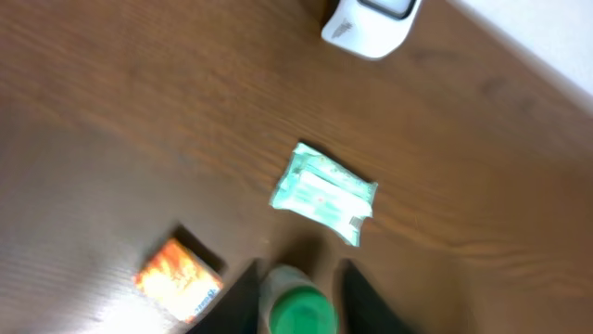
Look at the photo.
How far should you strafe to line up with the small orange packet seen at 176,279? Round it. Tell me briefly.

Probably 12 centimeters to the left.

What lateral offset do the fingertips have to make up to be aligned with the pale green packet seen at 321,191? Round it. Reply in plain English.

For the pale green packet seen at 321,191: 3 centimeters to the right.

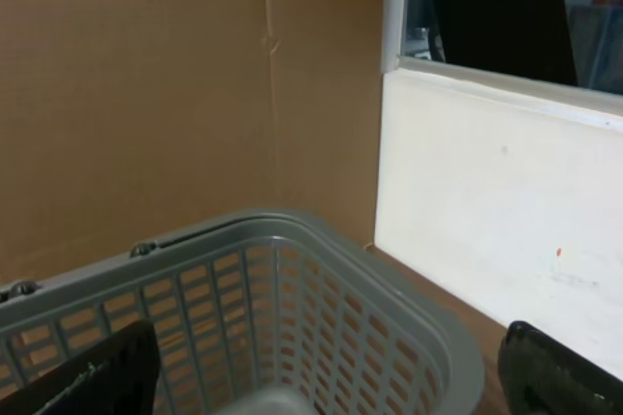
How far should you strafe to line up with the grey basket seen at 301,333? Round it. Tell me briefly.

Probably 3 centimeters to the left.

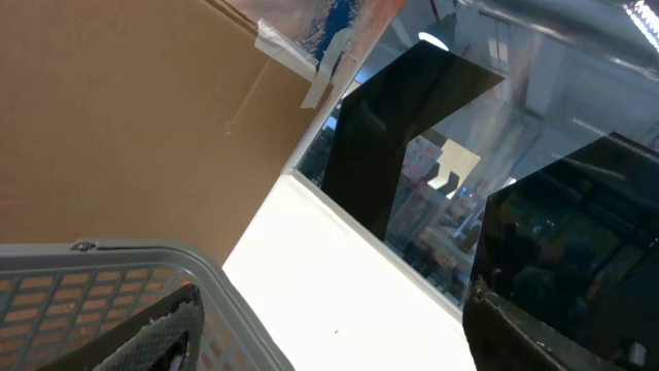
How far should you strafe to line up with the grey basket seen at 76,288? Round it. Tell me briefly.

Probably 30 centimeters to the left.

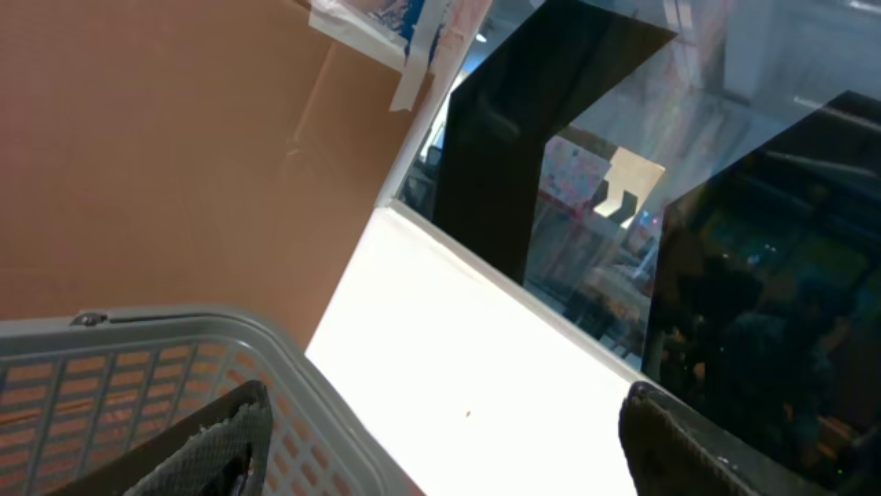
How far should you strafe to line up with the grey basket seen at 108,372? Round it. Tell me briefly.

Probably 30 centimeters to the left.

